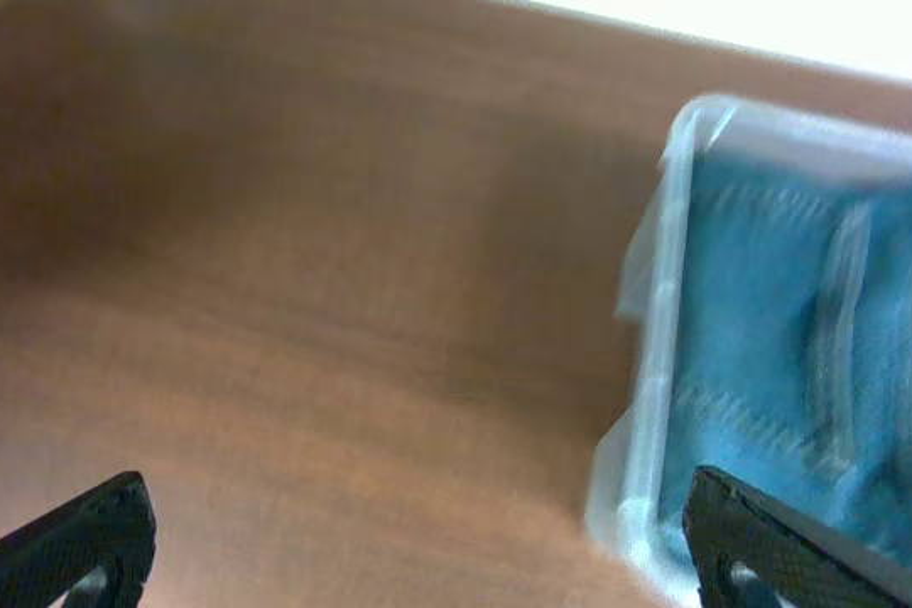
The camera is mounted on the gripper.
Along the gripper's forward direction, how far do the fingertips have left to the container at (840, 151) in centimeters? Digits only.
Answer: 26.6
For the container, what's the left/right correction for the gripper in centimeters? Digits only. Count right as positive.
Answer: +25.2
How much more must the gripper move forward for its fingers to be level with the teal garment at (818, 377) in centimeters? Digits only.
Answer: 15.8
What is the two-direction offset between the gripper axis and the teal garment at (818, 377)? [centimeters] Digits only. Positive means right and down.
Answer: [+19.8, +8.0]
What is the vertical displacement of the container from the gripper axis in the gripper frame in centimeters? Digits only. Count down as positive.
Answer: -1.2
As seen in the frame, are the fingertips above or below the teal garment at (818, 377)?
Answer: below
